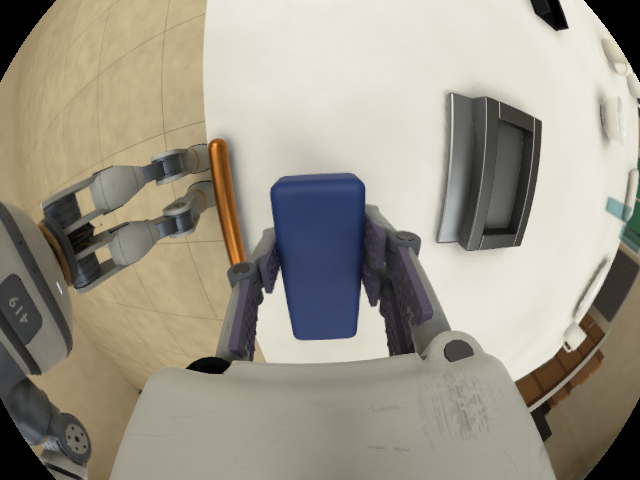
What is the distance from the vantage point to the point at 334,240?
0.114m

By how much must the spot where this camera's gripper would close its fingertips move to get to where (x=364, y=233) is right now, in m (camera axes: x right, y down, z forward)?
(0.024, -0.009, -0.011)

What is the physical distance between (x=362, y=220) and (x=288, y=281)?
0.056 meters

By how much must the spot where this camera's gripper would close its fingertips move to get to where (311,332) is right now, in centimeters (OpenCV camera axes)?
(-0.7, 6.2, 1.7)

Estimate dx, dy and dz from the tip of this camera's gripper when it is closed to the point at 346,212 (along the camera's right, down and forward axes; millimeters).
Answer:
(13, -20, -23)

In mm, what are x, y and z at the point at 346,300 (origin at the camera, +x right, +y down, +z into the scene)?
(17, 39, 133)

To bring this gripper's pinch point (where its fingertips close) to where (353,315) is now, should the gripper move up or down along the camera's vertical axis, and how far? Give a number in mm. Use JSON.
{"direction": "down", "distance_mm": 46}

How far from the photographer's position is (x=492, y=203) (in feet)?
0.574

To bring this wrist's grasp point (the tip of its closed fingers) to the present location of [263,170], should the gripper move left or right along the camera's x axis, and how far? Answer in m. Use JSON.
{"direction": "left", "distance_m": 0.049}

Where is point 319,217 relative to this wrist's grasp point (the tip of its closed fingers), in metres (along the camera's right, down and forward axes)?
(-0.001, -0.017, -0.022)

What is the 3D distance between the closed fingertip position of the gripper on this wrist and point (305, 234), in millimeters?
21

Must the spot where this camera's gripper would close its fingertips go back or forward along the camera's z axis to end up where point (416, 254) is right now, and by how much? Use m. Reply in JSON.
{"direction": "back", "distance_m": 0.043}

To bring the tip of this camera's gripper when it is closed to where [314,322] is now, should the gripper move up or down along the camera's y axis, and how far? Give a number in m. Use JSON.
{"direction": "down", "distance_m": 0.052}

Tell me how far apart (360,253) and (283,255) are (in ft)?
0.142

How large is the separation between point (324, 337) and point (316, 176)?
11.4 centimetres

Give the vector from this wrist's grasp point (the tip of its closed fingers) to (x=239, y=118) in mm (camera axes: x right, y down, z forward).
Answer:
(-68, -107, 21)

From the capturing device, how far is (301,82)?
139mm

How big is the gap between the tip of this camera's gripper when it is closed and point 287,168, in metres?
0.083

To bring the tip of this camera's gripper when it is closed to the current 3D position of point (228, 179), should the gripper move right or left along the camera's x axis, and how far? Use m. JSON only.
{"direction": "left", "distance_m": 0.077}

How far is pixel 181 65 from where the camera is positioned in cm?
61.8
